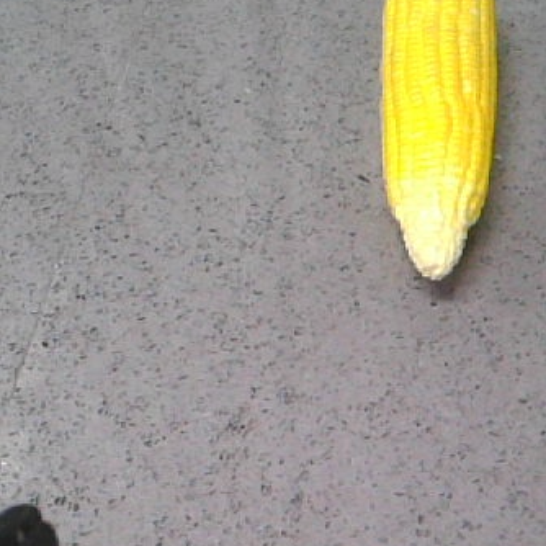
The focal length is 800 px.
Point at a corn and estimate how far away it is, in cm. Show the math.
Location: (440, 44)
Edges: (383, 120), (494, 120)
Apparent size = 494 - 383 = 111 px
Real size ≈ 4.5 cm
Distance = focal length · real size / apparent size = 800 · 4.5 / 111 = 32.4 cm
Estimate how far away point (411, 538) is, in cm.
26.5
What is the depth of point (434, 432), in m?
0.287
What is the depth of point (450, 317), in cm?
31.6
